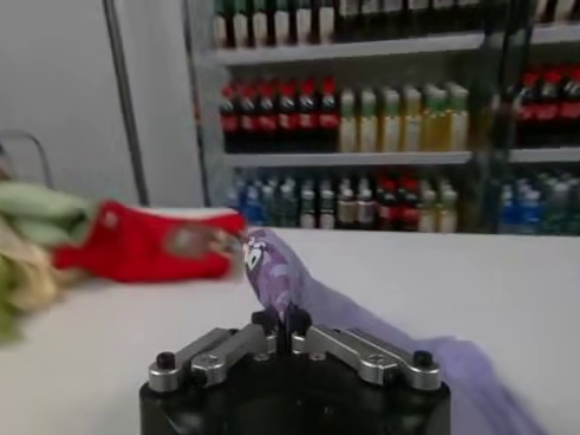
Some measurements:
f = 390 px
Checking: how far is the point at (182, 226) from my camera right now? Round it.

0.66 meters

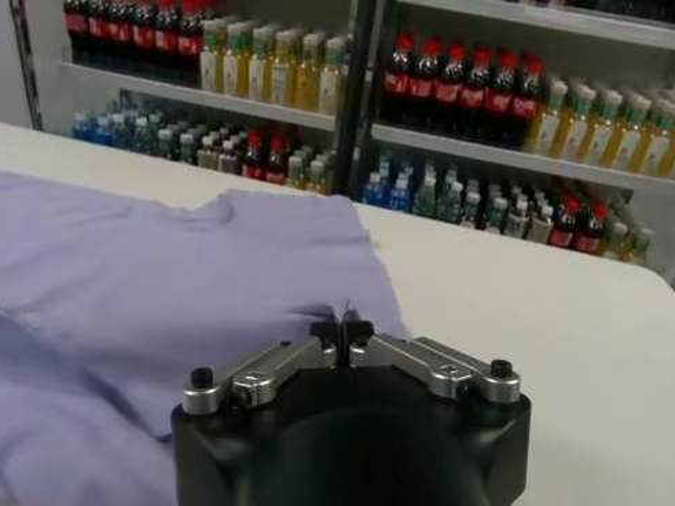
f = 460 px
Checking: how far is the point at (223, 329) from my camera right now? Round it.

0.31 meters

